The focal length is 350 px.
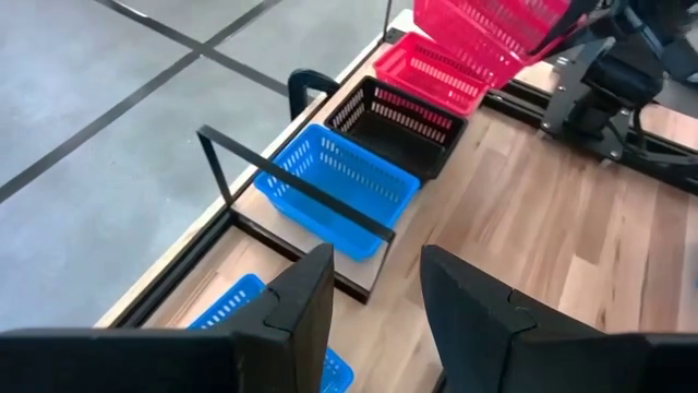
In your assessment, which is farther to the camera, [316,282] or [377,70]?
[377,70]

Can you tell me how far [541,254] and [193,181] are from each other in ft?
4.771

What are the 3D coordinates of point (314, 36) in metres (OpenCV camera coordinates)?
(-0.231, -1.021, 2.203)

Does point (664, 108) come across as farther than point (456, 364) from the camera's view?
Yes

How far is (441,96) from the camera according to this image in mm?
542

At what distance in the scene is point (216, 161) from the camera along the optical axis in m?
0.369

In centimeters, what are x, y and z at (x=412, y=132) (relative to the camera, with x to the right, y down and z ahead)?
(8.9, -9.7, 51.3)

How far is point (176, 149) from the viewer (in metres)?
1.659

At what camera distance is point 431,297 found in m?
0.094

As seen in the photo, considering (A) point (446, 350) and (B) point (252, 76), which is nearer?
(A) point (446, 350)

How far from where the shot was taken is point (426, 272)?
0.098 meters

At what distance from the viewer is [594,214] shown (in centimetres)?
51.6

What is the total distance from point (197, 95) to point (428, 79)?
1644mm

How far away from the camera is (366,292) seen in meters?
0.399

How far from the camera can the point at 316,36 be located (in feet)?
7.229

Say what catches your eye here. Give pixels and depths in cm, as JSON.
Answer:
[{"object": "red basket", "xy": [436, 74], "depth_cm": 56.8}]

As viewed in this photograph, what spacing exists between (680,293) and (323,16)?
7.773ft

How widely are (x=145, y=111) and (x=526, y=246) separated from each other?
189.6cm
